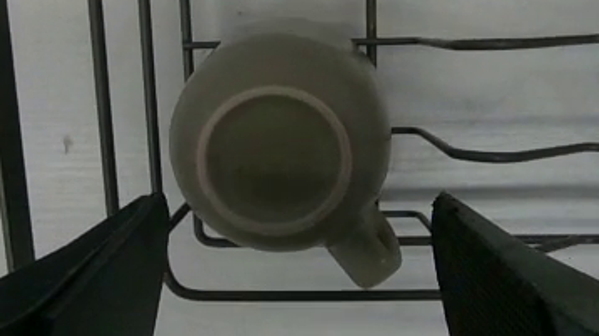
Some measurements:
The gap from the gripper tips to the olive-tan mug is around 0.02 m.
